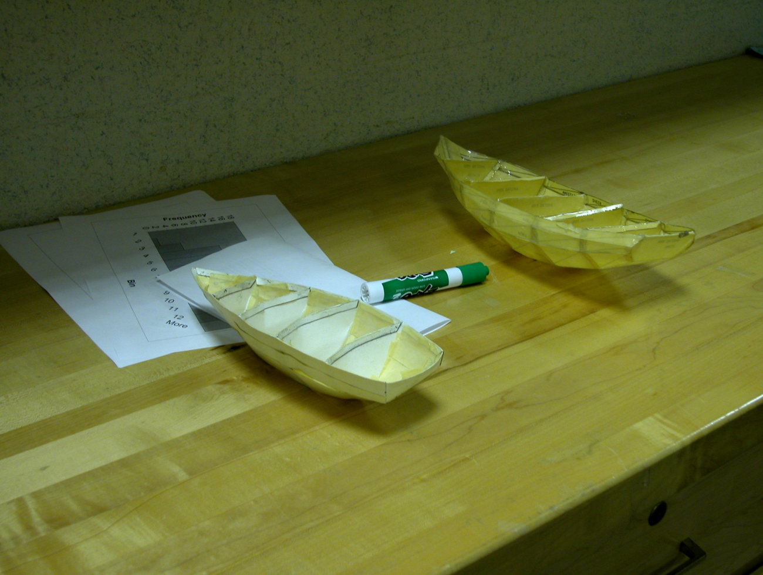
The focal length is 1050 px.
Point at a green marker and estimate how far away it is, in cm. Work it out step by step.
Pixel: (422, 283)
Endpoints: (361, 295), (488, 271)
Size in pixels = sqrt((488 - 361)^2 + (295 - 271)^2) = 129 px
True size: about 11.2 cm
Distance from the camera = focal length * true size / size in pixels = 1050 * 11.2 / 129 = 91.2 cm
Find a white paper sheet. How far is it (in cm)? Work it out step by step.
Pixel: (294, 272)
Endpoints: (161, 274), (449, 320)
Size in pixels = sqrt((449 - 161)^2 + (320 - 274)^2) = 292 px
True size: about 26.2 cm
Distance from the camera = focal length * true size / size in pixels = 1050 * 26.2 / 292 = 94.2 cm
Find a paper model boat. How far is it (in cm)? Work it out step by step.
Pixel: (556, 216)
Endpoints: (434, 152), (674, 256)
Size in pixels = sqrt((674 - 434)^2 + (256 - 152)^2) = 262 px
True size: about 23.3 cm
Distance from the camera = focal length * true size / size in pixels = 1050 * 23.3 / 262 = 93.4 cm
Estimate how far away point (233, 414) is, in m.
0.791
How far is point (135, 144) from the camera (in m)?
1.077
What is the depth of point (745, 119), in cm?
127.6
